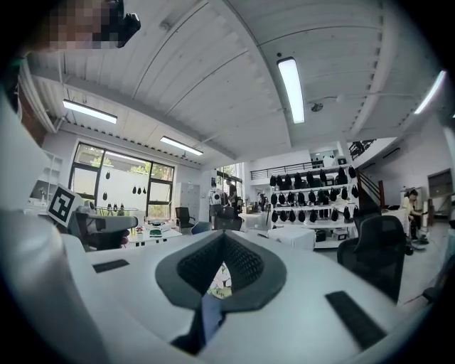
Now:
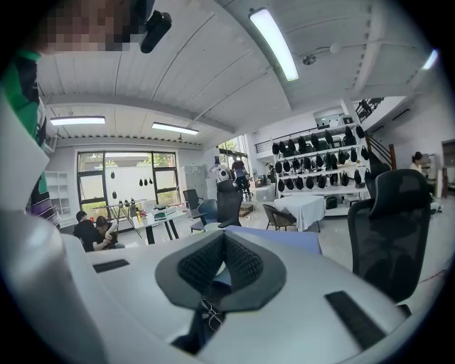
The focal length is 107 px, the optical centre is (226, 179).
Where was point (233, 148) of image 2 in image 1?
[229, 172]
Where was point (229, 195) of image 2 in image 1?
[226, 220]
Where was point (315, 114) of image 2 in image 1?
[310, 149]
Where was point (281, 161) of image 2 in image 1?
[277, 193]
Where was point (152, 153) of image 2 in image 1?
[152, 163]
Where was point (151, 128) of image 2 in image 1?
[158, 140]
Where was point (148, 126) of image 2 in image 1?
[156, 138]
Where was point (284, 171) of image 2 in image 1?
[278, 203]
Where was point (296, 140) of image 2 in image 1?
[293, 175]
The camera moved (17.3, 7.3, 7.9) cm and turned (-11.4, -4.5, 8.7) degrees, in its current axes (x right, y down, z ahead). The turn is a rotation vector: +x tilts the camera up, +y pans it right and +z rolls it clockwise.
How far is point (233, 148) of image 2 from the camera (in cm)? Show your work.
Same point in image 1: (229, 172)
Lens distortion: small
Without the rotation = (229, 172) rotated by (11.4, 4.5, -8.7) degrees = (235, 149)
Disparity in x = 235 − 233 = 2 px, too small to triangulate
Depth by eye ≈ 535.5 cm
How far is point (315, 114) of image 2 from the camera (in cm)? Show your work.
Same point in image 1: (310, 149)
Lens distortion: too large to triangulate
Depth by eye ≈ 584.0 cm
